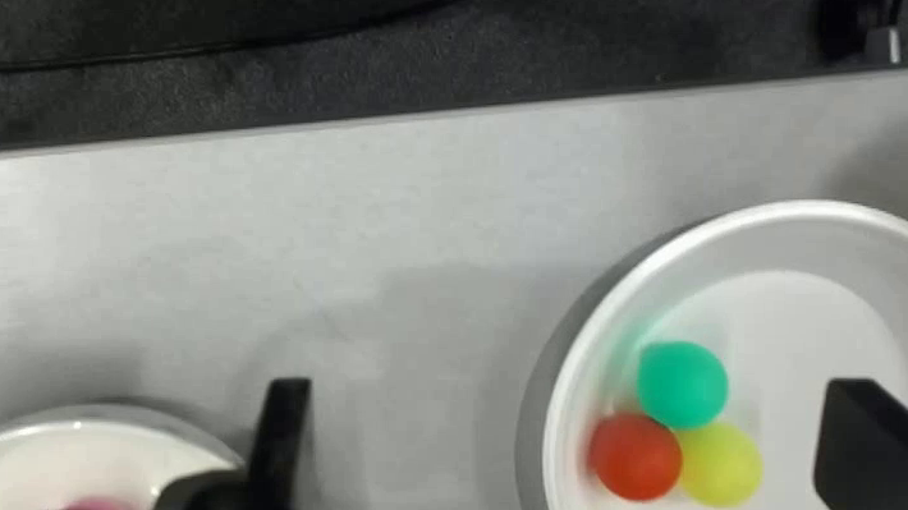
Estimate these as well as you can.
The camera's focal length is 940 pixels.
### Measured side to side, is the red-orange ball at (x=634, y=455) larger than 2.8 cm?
yes

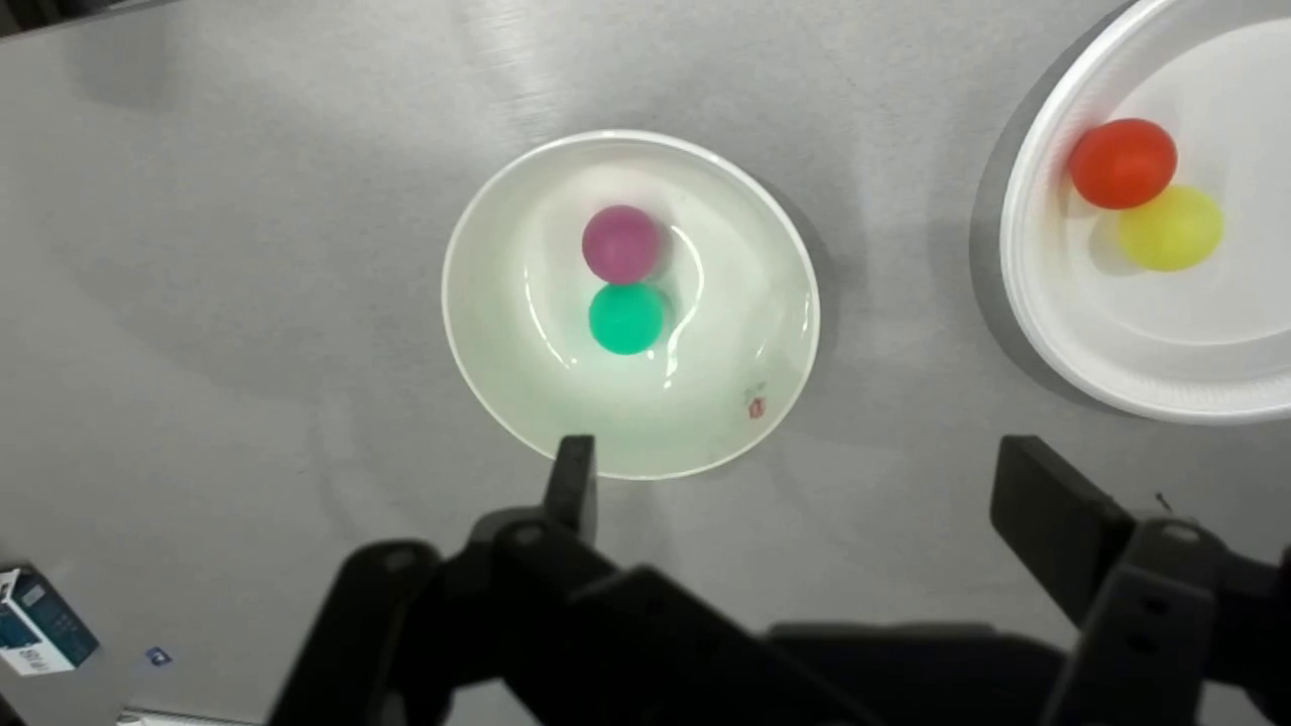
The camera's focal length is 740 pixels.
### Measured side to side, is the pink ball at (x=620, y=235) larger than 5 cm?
no

